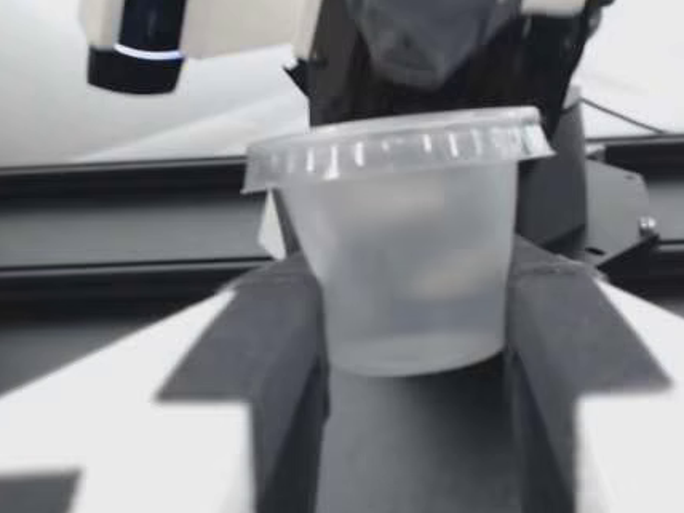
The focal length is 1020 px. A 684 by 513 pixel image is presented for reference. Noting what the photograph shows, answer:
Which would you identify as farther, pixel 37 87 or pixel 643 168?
pixel 37 87

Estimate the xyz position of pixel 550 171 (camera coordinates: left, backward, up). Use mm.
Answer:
(-114, -553, 47)

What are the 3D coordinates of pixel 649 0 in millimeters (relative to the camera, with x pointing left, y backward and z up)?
(-249, -806, 208)

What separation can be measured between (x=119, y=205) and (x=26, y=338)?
17.8 cm

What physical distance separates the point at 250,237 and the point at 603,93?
1.217 feet

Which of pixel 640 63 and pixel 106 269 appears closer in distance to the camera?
pixel 106 269

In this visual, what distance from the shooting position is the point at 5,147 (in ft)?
2.766

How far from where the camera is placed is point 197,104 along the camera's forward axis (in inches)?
34.73

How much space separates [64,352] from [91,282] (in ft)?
0.203

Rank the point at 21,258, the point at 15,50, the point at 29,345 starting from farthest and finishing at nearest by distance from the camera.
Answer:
the point at 15,50 → the point at 21,258 → the point at 29,345

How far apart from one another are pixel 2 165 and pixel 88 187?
0.108 m

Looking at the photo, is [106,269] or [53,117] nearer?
[106,269]

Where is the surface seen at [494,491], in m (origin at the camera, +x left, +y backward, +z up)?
(-0.062, -0.417, -0.096)

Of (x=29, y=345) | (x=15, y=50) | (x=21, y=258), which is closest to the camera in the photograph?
(x=29, y=345)

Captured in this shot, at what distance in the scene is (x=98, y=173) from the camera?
30.46 inches

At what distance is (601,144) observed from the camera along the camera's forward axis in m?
0.716

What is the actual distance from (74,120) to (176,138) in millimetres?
86

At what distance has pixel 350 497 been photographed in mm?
427

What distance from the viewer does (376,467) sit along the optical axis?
0.442 metres

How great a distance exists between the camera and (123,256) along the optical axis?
662mm

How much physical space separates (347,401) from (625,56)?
48.6 centimetres

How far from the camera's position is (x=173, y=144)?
0.890m

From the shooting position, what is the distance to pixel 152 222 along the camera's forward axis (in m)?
0.706
